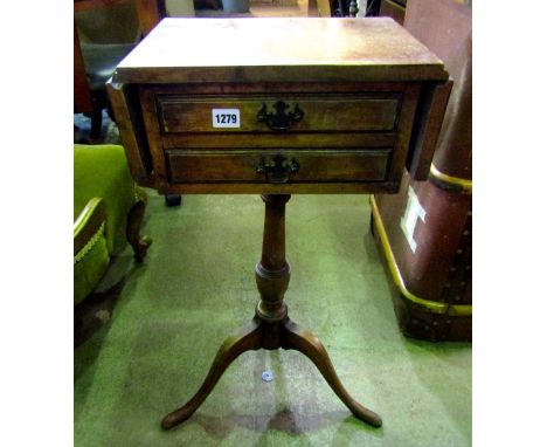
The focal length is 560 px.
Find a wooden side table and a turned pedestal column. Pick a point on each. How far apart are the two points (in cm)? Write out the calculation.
Wooden side table: at (277, 135), depth ≈ 80.5 cm
Turned pedestal column: at (271, 323), depth ≈ 110.9 cm
Offset in the image plane ≈ 32.4 cm
Depth offset = 110.9 - 80.5 = 30.4 cm
Distance = √(offset in the image plane² + depth offset²) = √(32.4² + 30.4²) = 44.4 cm
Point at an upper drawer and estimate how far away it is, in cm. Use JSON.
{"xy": [278, 114], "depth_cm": 78.6}
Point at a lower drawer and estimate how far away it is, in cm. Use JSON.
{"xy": [278, 166], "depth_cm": 82.4}
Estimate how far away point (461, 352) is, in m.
1.31
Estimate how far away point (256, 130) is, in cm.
80.1
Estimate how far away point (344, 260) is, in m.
1.62
